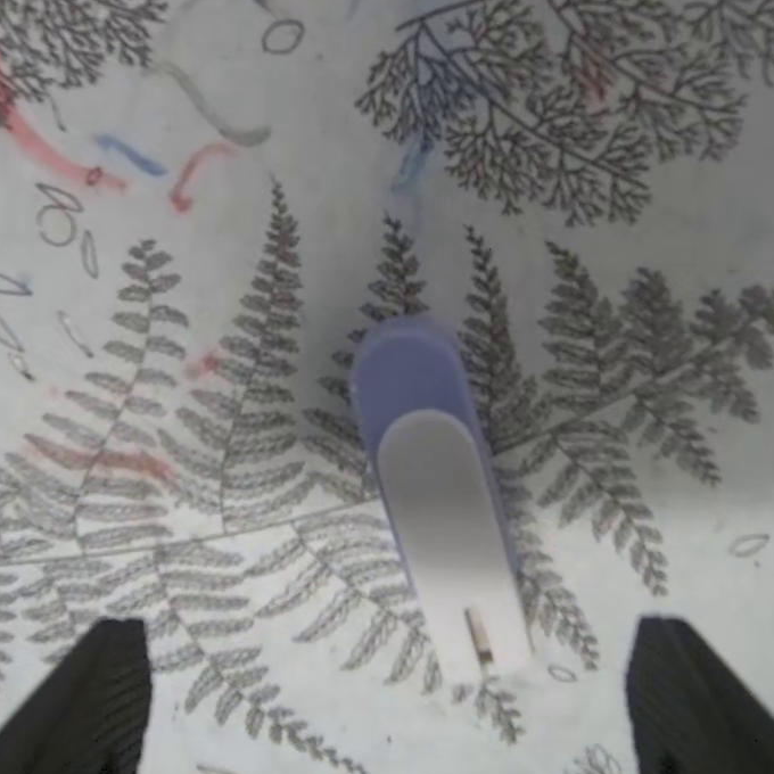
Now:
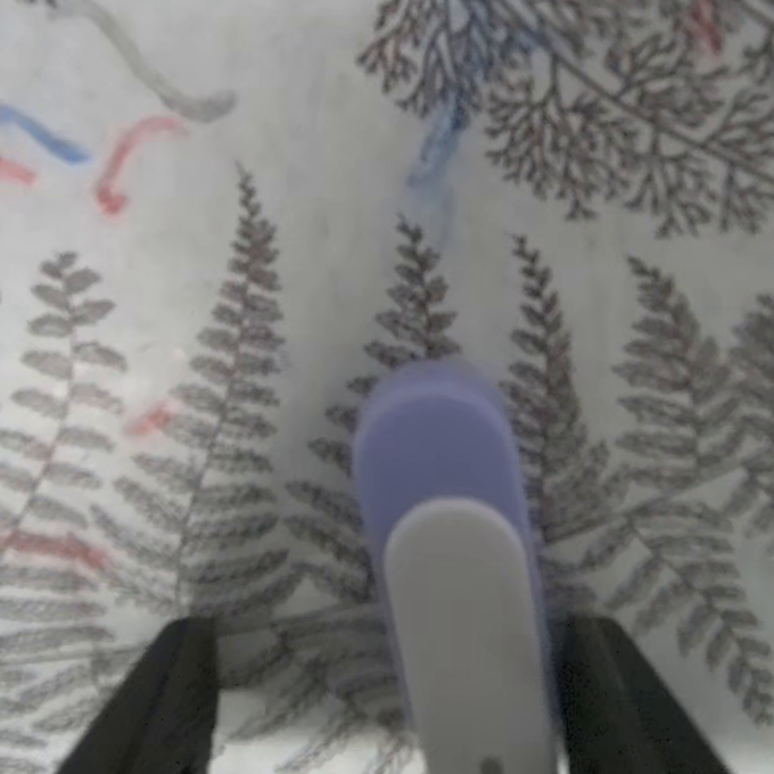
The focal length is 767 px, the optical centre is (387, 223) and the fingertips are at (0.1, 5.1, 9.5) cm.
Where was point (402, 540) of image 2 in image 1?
[390, 441]
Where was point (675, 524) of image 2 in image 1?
[587, 438]
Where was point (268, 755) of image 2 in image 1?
[286, 627]
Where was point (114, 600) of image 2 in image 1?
[173, 503]
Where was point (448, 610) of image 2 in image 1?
[426, 494]
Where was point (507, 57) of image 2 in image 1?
[458, 102]
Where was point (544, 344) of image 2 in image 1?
[488, 304]
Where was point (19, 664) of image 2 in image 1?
[99, 556]
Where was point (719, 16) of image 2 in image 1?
[602, 74]
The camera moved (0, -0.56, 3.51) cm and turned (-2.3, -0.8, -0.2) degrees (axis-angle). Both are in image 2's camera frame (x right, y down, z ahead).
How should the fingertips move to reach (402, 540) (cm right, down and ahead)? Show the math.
Match in image 1: (390, 441)
Lens distortion: small
With the camera's turn undone = (390, 441) rotated by (2.3, 0.8, 0.2) degrees = (400, 408)
Shift in y = 408 - 540 = -132 px
Pixels from centre = 408 - 223 = 185 px
Depth = (focal length · move down - pixels from centre · move ahead) / shift = (767 · (-0.56) - 185 · 3.51) / (-132) = (-429.52 - 649.35) / (-132) = -1078.87 / (-132) = 8.2 cm
Right of the camera ≈ 0.2 cm
Down from the camera ≈ 3.2 cm
Offset = (right, down, depth) - fingertips = (0.2, 3.2, 8.2) - (0.1, 5.1, 9.5) = (0.1, -1.9, -1.3) cm
Between the fingers? no
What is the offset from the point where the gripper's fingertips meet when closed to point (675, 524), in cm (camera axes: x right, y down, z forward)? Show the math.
Match in image 1: (587, 438)
Lens distortion: small
With the camera's turn undone = (587, 438) rotated by (2.3, 0.8, 0.2) degrees = (596, 407)
Shift in y = 407 - 524 = -117 px
Pixels from centre = 407 - 223 = 184 px
Depth = (focal length · move down - pixels from centre · move ahead) / shift = (767 · (-0.56) - 184 · 3.51) / (-117) = (-429.52 - 645.84) / (-117) = -1075.36 / (-117) = 9.2 cm
Right of the camera ≈ 3.5 cm
Down from the camera ≈ 3.4 cm
Offset = (right, down, depth) - fingertips = (3.5, 3.4, 9.2) - (0.1, 5.1, 9.5) = (3.4, -1.7, -0.3) cm
Between the fingers? maybe
